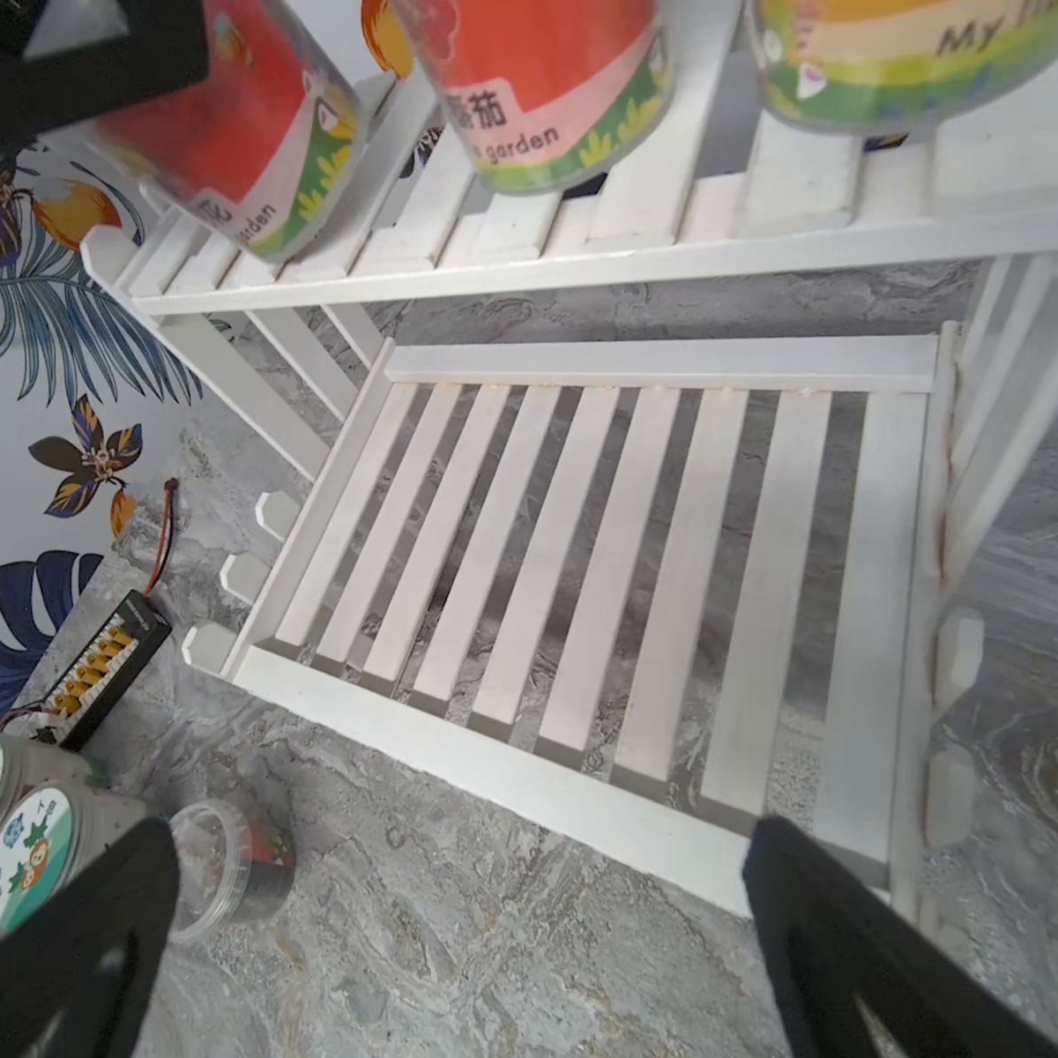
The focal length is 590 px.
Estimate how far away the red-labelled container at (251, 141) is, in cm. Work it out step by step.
Physical size ≈ 5.6 cm
Edge pixels: (181, 205), (319, 49)
Apparent size = sqrt((319 - 181)^2 + (205 - 49)^2) = 208 px
Depth = focal length * physical size / apparent size = 590 * 5.6 / 208 = 15.9 cm
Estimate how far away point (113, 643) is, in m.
0.546
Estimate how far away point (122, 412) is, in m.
0.697
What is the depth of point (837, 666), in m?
0.205
